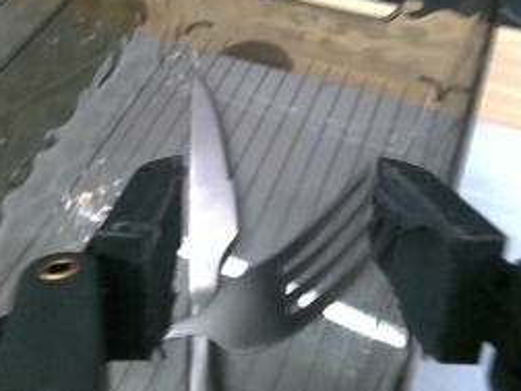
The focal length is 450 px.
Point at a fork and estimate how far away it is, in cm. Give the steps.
Location: (267, 303)
Edge pixels: (271, 258), (316, 315)
Size in the image = √((316 − 271)² + (315 − 258)²) = 73 px
True size ≈ 2.8 cm
Distance from the camera = focal length × true size ÷ size in the image = 450 × 2.8 ÷ 73 = 17.3 cm
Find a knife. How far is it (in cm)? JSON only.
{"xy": [209, 183], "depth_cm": 20.7}
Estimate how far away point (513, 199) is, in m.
0.19
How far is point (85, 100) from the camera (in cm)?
20.7
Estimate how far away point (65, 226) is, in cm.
20.4
